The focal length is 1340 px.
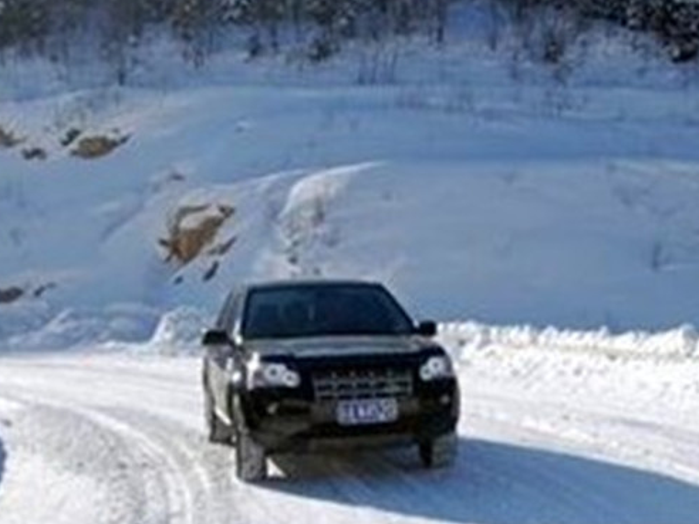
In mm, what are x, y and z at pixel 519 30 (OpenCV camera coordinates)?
(8973, -12217, 71360)

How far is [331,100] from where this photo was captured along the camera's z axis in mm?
45942

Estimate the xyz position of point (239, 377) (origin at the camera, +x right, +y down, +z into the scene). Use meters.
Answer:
(-0.87, 0.91, 10.69)

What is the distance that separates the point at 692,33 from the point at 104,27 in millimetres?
32201

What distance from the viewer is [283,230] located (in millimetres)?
35054

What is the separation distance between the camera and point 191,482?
10723 mm

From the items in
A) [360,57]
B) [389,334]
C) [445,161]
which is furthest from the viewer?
[360,57]

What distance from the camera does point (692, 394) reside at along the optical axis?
15.3 m

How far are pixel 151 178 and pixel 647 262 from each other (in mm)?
17708

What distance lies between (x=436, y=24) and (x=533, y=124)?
103ft

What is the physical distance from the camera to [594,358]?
18.2 meters

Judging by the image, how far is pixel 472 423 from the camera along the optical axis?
44.9ft

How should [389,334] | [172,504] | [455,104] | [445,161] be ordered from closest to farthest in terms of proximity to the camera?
1. [172,504]
2. [389,334]
3. [445,161]
4. [455,104]

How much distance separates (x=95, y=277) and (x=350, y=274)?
8.56 metres

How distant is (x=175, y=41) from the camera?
71.6m

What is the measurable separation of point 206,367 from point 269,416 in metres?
2.89

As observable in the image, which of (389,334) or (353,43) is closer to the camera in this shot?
(389,334)

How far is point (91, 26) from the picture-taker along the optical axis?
255ft

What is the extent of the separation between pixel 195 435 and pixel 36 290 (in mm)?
24940

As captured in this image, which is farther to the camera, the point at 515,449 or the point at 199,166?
the point at 199,166

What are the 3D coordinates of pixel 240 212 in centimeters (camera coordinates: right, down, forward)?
(-295, -135, 3689)

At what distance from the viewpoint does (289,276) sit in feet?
106

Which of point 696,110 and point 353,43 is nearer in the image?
point 696,110
